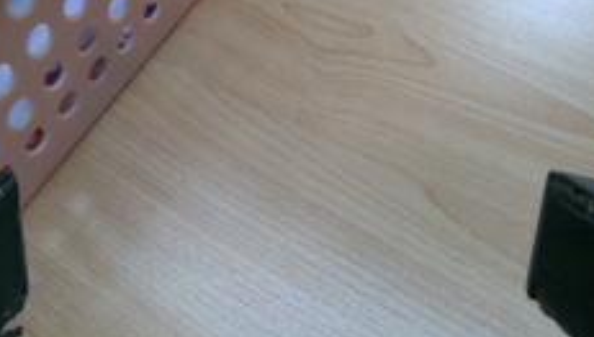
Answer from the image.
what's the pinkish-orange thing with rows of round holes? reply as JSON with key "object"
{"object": "plastic basket"}
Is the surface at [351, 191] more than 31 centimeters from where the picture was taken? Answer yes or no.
No.
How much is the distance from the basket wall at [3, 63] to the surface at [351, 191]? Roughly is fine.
11 centimeters.
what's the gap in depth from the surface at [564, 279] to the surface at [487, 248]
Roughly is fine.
9 centimeters.
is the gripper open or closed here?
The gripper is open, with its two fingers far apart at the left and right edges.
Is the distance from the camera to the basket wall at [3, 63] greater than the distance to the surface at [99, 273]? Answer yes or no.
No.
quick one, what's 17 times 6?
17 times 6 is 102.
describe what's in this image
A wrist-camera view of a light wood-grain surface, with part of a perforated pinkish-orange basket in the top left and dark gripper fingers at both sides.
